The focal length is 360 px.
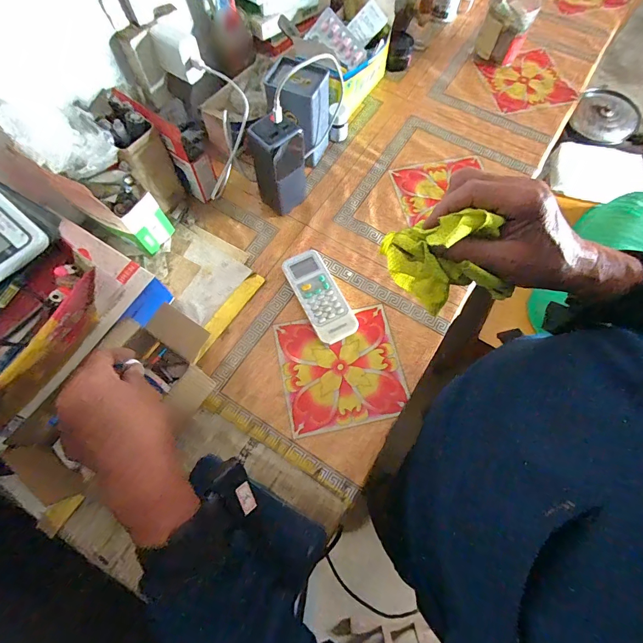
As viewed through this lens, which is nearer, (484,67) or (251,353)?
(251,353)

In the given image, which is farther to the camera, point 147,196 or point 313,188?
point 313,188

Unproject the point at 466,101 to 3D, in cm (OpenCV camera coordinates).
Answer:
(25.7, -39.1, 64.1)

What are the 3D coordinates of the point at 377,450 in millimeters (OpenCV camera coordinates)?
(68, 157, 438)

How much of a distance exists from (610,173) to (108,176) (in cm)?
154.9

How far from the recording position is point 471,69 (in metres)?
0.651

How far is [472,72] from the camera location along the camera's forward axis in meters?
0.649

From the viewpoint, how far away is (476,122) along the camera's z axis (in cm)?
62.6

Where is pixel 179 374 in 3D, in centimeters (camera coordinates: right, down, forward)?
(-17.7, 6.7, 44.9)

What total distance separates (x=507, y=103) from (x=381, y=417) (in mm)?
605

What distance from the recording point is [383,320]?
0.501 metres

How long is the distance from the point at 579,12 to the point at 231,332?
952 millimetres

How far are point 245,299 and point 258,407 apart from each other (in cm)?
15.2

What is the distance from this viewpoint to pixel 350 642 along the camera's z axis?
111.4cm

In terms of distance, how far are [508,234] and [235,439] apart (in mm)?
367

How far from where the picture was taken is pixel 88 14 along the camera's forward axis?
0.425 meters

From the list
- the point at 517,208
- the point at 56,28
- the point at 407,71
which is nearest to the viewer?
the point at 517,208

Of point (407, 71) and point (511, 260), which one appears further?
point (407, 71)

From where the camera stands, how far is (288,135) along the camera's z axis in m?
0.443

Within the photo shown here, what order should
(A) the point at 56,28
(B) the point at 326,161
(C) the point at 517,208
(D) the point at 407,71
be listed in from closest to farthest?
(C) the point at 517,208, (A) the point at 56,28, (B) the point at 326,161, (D) the point at 407,71

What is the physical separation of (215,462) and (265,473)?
0.197 ft

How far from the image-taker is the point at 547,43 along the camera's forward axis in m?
0.705

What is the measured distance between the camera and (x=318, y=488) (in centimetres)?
42.3
